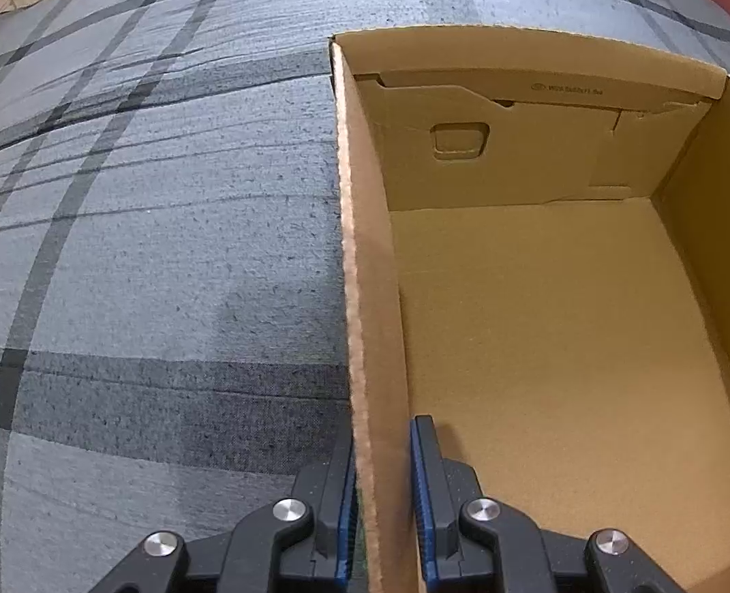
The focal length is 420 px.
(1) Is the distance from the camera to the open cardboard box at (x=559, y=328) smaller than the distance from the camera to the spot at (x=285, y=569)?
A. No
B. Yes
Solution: A
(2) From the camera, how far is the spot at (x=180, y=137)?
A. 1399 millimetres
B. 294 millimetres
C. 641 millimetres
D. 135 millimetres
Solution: B
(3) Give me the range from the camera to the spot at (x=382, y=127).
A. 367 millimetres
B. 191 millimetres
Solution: B
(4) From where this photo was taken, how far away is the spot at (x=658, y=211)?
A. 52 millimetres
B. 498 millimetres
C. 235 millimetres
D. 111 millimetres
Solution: C
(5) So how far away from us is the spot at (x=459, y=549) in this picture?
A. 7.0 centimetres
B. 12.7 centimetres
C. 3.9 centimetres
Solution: A
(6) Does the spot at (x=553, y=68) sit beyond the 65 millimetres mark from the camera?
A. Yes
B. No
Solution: A
